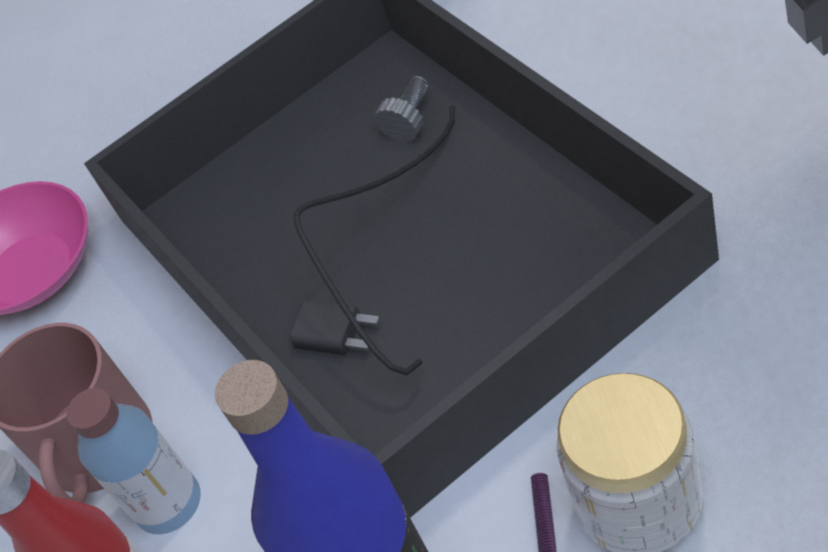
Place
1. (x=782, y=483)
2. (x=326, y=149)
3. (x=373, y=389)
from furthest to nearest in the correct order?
(x=326, y=149), (x=373, y=389), (x=782, y=483)

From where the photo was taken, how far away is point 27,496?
2.352 feet

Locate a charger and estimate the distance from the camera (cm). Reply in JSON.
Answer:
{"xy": [328, 328], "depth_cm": 98.1}

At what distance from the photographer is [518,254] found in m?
1.00

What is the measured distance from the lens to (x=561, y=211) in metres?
1.02

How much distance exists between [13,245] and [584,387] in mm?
564

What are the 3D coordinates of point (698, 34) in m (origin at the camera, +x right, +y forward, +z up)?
(0.234, 1.097, 0.199)

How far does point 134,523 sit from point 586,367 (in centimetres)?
33.8

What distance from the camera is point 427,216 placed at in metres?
1.05

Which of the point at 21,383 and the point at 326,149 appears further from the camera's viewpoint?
the point at 326,149

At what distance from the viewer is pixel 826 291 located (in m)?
0.92

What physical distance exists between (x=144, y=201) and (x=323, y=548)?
0.53 m

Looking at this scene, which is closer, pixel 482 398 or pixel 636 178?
pixel 482 398

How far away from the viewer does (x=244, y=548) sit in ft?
2.99

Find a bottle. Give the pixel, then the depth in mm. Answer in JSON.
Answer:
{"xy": [133, 462], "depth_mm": 866}

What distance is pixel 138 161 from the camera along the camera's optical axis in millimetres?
1096

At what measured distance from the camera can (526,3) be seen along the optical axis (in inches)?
46.07

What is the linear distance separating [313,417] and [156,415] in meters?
0.17

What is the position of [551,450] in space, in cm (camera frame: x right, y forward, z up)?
(9.3, 89.9, -11.8)
